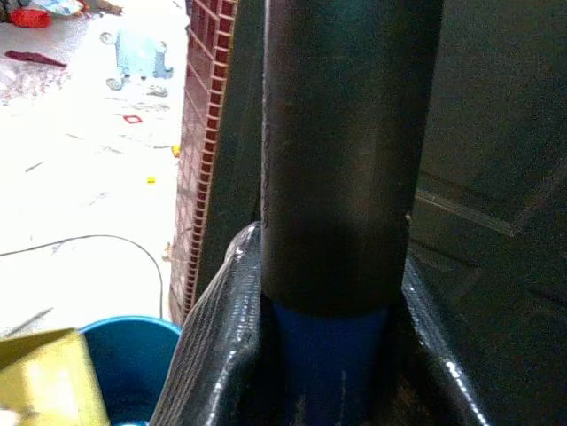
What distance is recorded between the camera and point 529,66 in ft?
1.328

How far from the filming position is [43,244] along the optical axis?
101.9 centimetres

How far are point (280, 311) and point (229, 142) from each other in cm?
48.0

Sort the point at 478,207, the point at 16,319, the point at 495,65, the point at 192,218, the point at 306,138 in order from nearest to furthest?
the point at 306,138 < the point at 495,65 < the point at 478,207 < the point at 192,218 < the point at 16,319

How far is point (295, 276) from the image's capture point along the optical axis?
5.8cm

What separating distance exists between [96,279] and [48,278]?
0.378 ft

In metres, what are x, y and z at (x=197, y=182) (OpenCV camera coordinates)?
(-0.139, -0.038, 0.569)

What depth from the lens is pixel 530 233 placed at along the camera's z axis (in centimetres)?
49.6

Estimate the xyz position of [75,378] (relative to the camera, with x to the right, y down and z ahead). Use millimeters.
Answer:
(-303, 249, 518)

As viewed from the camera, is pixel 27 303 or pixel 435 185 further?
pixel 27 303

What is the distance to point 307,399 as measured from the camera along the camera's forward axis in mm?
64

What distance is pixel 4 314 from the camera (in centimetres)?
84.8

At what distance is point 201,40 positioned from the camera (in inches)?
19.22

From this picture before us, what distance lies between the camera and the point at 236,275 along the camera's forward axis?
0.067 metres

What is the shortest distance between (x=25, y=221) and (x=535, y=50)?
1.264 meters

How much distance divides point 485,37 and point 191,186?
459mm

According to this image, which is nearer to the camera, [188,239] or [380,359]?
[380,359]

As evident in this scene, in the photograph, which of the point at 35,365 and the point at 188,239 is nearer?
the point at 35,365

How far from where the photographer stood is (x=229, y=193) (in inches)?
23.02

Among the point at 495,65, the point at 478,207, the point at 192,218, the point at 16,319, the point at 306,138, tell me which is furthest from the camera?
the point at 16,319

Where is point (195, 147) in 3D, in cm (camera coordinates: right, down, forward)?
(-14.0, -9.2, 56.1)

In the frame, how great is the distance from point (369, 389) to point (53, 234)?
1210mm

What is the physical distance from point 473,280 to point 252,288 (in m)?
0.592
